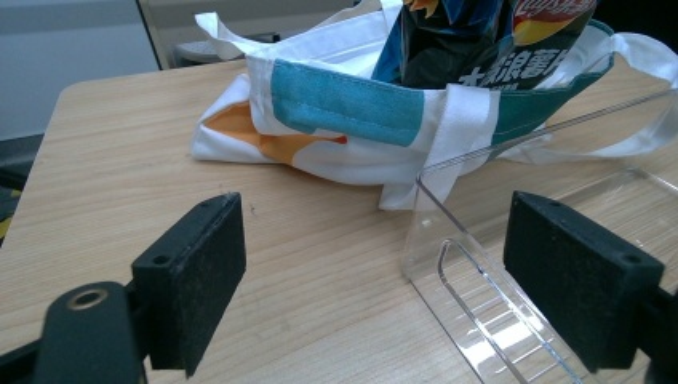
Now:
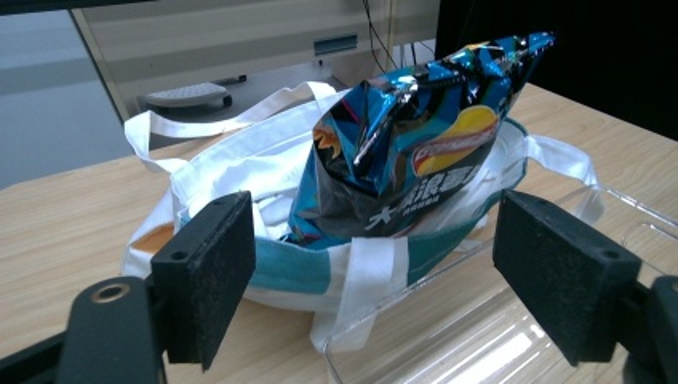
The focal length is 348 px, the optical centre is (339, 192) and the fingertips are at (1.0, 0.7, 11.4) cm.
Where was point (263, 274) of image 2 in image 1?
[353, 116]
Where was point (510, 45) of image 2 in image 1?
out of view
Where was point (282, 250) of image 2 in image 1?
[376, 89]
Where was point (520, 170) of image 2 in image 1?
[606, 63]
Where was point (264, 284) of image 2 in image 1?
[351, 128]
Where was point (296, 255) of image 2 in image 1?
[391, 94]
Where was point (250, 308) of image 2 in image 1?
[317, 187]
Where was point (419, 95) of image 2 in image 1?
out of view
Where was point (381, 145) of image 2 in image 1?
out of view
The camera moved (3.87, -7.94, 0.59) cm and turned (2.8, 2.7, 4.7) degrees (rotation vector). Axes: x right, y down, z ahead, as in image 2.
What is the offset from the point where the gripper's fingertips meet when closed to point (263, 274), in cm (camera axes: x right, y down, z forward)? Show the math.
In image 1: (353, 116)
Lens distortion: small
With the camera's turn undone = (353, 116) rotated by (-2.8, -2.7, -4.7) degrees = (331, 133)
Disparity in y = 133 - 274 = -141 px
Pixels from centre = 133 - 192 = -59 px
Depth = (focal length × move down - pixels from centre × move ahead) / disparity = (348 × (-7.94) - (-59) × 0.59) / (-141) = (-2763.12 - (-34.81)) / (-141) = -2728.31 / (-141) = 19.3 cm
Right of the camera = (x - centre x) × depth / focal length = (263 - 339) × 19.3 / 348 = -4.2 cm
Down from the camera = (y - centre y) × depth / focal length = (274 - 192) × 19.3 / 348 = 4.5 cm
From the fingertips = (right, down, depth) - fingertips = (-4.2, 4.5, 19.3) - (1.0, 0.7, 11.4) = (-5.2, 3.8, 7.9) cm
Between the fingers? no
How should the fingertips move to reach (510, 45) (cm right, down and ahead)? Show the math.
In image 1: out of view, so can't triangulate
Depth by eye ≈ 20.4 cm
Right of the camera = (x - centre x) × depth / focal length = (510 - 339) × 20.4 / 348 = 10.0 cm
Down from the camera = (y - centre y) × depth / focal length = (45 - 192) × 20.4 / 348 = -8.6 cm
From the fingertips = (right, down, depth) - fingertips = (10.0, -8.6, 20.4) - (1.0, 0.7, 11.4) = (9.0, -9.3, 9.0) cm
Between the fingers? no
